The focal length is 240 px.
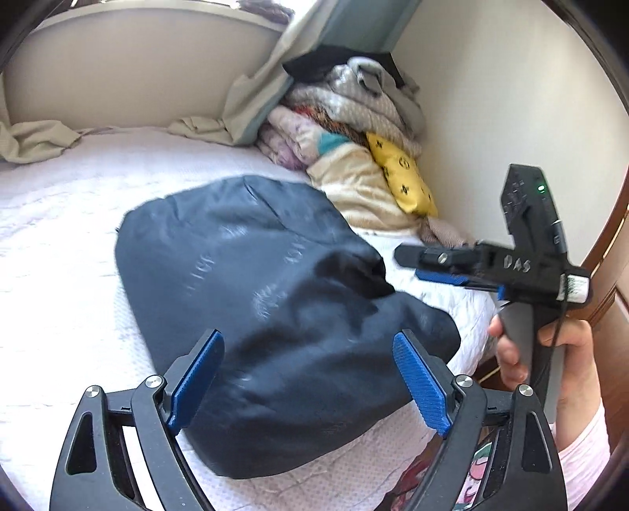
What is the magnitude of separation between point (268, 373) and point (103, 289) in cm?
26.4

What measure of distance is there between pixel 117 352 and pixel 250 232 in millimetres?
202

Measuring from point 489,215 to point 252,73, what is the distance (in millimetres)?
1102

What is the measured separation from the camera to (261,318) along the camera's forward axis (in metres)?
0.168

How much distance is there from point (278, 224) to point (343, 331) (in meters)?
0.130

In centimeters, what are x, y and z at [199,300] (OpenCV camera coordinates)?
(-8.5, 2.6, 17.6)

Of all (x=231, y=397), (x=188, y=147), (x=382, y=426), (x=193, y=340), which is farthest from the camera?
(x=188, y=147)

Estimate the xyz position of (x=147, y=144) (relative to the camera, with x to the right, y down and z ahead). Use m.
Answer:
(-0.511, -0.395, 0.576)

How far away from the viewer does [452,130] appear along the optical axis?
768 millimetres

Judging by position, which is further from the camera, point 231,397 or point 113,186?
point 113,186

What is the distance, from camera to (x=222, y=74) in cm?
67.2

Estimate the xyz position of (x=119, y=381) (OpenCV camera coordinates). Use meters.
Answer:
(-0.193, 0.118, 0.173)

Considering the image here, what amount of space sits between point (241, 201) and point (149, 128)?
0.787 m

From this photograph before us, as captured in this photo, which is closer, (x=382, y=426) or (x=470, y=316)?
(x=382, y=426)

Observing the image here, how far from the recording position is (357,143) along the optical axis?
717mm

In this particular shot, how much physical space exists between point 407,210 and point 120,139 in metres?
0.964

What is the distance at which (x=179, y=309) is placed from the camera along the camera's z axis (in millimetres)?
173

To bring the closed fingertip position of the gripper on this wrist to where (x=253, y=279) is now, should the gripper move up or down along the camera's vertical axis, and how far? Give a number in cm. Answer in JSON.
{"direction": "up", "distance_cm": 2.5}

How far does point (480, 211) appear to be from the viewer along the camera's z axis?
76.1 centimetres

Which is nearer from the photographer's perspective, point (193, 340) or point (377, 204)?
point (193, 340)

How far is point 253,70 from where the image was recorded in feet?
2.341

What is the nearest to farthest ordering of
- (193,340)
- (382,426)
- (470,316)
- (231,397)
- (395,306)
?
(231,397)
(193,340)
(395,306)
(382,426)
(470,316)

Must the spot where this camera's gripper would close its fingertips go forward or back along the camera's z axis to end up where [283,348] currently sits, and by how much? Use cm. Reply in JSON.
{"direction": "forward", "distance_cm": 2.9}

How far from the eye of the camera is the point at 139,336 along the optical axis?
0.220 metres

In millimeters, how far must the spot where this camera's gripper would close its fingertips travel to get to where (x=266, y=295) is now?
60

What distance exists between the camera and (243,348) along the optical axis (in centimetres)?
15.3

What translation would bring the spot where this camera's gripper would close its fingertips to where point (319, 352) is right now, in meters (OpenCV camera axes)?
(0.008, 0.023, 0.028)
